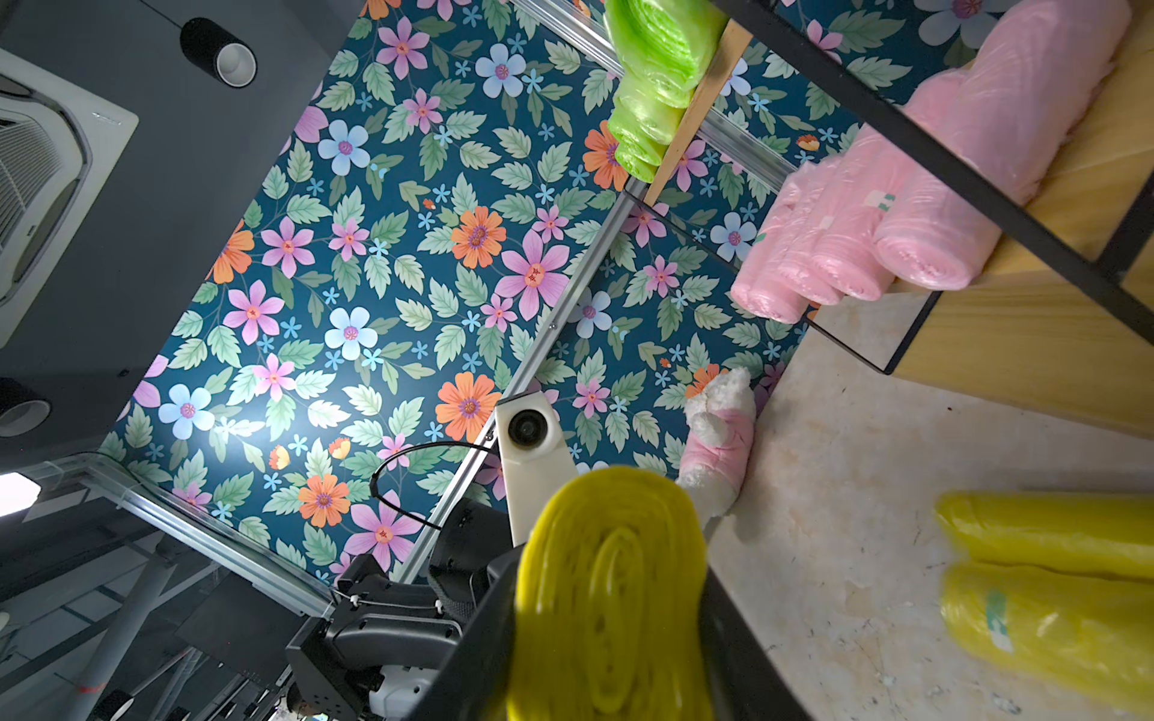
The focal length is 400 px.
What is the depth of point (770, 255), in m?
0.358
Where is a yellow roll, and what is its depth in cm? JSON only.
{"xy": [610, 574], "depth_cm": 7.5}
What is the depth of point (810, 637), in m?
0.391
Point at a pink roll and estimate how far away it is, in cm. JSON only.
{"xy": [1040, 71], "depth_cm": 19.0}
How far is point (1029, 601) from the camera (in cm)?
22.4
